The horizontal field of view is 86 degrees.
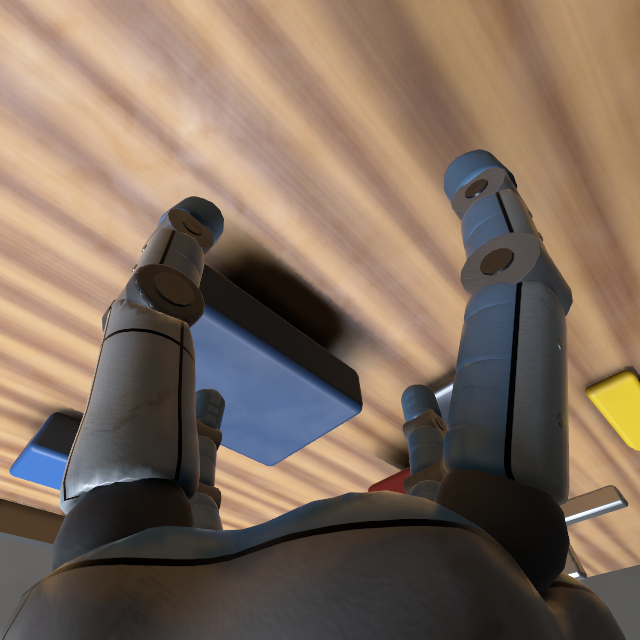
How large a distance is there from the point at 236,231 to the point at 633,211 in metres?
0.310

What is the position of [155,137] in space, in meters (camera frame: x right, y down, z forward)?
(-0.109, -0.120, 0.223)

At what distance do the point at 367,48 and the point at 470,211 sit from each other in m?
0.180

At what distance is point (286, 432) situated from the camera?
30.3 cm

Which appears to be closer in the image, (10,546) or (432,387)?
(432,387)

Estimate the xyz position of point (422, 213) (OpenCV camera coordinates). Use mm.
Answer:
(79, -82, 260)

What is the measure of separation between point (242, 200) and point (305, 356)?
127 millimetres

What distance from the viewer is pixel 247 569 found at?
31 mm

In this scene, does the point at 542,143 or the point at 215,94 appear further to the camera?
the point at 542,143

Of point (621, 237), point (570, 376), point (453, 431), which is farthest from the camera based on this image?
point (570, 376)

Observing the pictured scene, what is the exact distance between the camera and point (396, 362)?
359mm

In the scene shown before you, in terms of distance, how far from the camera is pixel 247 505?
55.2 centimetres

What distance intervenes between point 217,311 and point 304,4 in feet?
0.598

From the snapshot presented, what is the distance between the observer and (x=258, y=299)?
305mm

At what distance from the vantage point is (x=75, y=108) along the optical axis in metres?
0.212

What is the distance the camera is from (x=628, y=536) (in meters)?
0.680

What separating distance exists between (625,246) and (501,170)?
295 mm

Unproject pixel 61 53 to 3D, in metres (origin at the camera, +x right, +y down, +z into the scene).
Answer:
(-0.150, -0.154, 0.196)

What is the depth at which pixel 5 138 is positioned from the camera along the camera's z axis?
22.1cm

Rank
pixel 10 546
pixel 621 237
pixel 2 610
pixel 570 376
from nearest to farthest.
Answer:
pixel 621 237 → pixel 570 376 → pixel 2 610 → pixel 10 546

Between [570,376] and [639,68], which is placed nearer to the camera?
[639,68]

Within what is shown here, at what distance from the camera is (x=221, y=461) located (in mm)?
468

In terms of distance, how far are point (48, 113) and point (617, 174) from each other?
38.9cm
